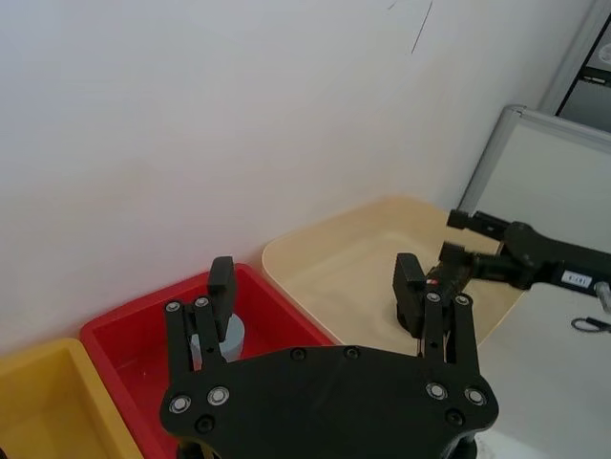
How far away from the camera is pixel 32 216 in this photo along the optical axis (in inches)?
10.57

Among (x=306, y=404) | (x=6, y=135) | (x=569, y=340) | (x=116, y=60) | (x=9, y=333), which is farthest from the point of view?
(x=569, y=340)

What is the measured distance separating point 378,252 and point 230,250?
279mm

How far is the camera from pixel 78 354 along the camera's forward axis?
0.305 metres

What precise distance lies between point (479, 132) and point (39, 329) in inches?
31.21

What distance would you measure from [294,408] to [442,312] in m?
0.072

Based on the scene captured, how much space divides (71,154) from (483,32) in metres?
0.597

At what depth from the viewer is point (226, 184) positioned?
0.379 metres

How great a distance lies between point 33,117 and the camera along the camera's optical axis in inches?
9.44

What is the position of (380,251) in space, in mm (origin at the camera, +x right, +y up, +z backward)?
(123, -28, -626)

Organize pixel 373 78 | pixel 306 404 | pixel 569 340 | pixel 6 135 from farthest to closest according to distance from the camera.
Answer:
pixel 569 340 → pixel 373 78 → pixel 6 135 → pixel 306 404

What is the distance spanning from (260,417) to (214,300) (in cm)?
6.4

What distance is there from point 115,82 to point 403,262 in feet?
0.768

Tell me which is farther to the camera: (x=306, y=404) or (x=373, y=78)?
(x=373, y=78)

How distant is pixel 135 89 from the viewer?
274 millimetres

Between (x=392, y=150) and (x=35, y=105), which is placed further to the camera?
(x=392, y=150)

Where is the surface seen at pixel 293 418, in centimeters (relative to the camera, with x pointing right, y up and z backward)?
(-0.3, -4.7, -9.5)

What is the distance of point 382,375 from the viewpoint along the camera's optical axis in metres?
0.105

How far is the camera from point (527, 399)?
437 mm

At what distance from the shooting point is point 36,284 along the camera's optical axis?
0.969 feet

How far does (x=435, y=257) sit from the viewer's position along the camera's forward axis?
635 millimetres

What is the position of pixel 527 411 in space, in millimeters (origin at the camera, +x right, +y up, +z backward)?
(252, -202, -423)

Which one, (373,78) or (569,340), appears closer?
(373,78)
